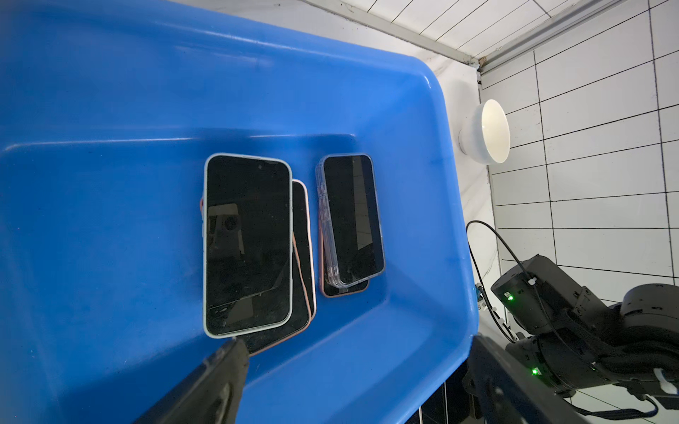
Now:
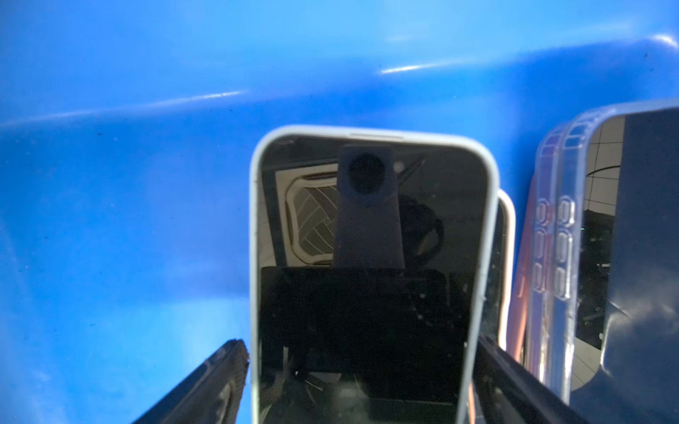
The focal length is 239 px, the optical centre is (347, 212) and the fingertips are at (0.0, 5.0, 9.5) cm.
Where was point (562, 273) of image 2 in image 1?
[326, 211]
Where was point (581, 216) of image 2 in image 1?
[326, 189]
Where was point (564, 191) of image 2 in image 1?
[321, 181]
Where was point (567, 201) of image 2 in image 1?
[322, 184]
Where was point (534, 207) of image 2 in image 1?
[316, 190]
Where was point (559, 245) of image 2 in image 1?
[324, 201]
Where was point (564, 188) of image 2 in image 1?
[321, 180]
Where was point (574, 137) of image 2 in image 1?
[320, 163]
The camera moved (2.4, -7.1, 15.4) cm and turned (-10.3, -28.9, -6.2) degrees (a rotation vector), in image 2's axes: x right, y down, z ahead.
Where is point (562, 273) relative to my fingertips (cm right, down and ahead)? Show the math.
Same point in image 1: (326, 211)
Lens distortion: small
Corrected for the turn = (326, 211) rotated by (10.3, 28.9, 6.2) degrees = (457, 169)
Disparity in x = 457 − 562 = -105 px
Pixels from centre = 457 − 347 = 110 px
Depth = (focal length × move right − pixels from centre × move ahead) ÷ disparity = (239 × 2.4 − 110 × 15.4) ÷ (-105) = (573.6 − 1694) ÷ (-105) = -1120.4 ÷ (-105) = 10.7 cm
Right of the camera = (x − centre x) × depth ÷ focal length = (562 − 347) × 10.7 ÷ 239 = 9.6 cm
Down from the camera = (y − centre y) × depth ÷ focal length = (273 − 212) × 10.7 ÷ 239 = 2.7 cm
Offset = (right, down, depth) − fingertips = (9.6, 2.7, 10.7) − (0.0, 5.0, 9.5) = (9.6, -2.3, 1.2) cm
Is that point where the fingertips would close? no
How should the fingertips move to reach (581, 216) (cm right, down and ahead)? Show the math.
Same point in image 1: (326, 189)
Lens distortion: small
Corrected for the turn = (326, 189) rotated by (10.3, 28.9, 6.2) degrees = (460, 144)
Disparity in x = 460 − 581 = -121 px
Pixels from centre = 460 − 347 = 113 px
Depth = (focal length × move right − pixels from centre × move ahead) ÷ disparity = (239 × 2.4 − 113 × 15.4) ÷ (-121) = (573.6 − 1740.2) ÷ (-121) = -1166.6 ÷ (-121) = 9.6 cm
Right of the camera = (x − centre x) × depth ÷ focal length = (581 − 347) × 9.6 ÷ 239 = 9.4 cm
Down from the camera = (y − centre y) × depth ÷ focal length = (216 − 212) × 9.6 ÷ 239 = 0.2 cm
Offset = (right, down, depth) − fingertips = (9.4, 0.2, 9.6) − (0.0, 5.0, 9.5) = (9.4, -4.8, 0.1) cm
Is that point where the fingertips would close? no
